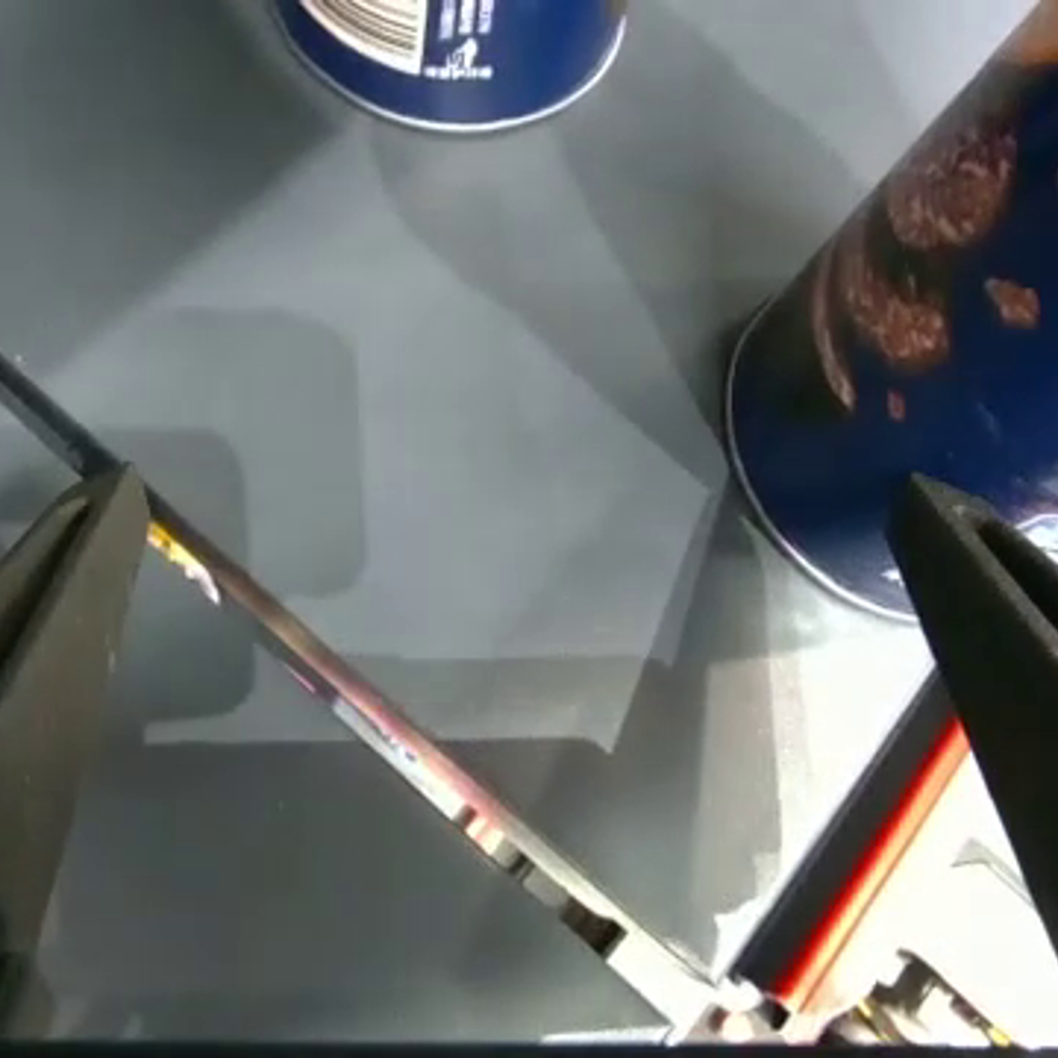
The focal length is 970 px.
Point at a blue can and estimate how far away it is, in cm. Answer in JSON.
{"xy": [448, 63], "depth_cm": 16.1}
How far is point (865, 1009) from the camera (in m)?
0.150
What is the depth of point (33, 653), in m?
0.093
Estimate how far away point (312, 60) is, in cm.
17.4
